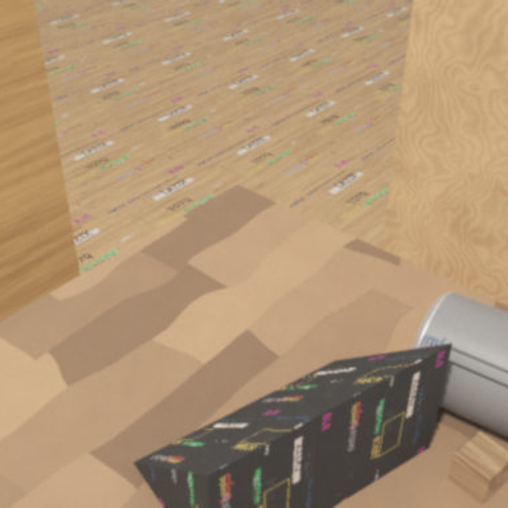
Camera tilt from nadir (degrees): 54
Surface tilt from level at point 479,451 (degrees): 0
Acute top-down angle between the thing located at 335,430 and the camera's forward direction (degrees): 55
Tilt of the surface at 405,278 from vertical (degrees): 90
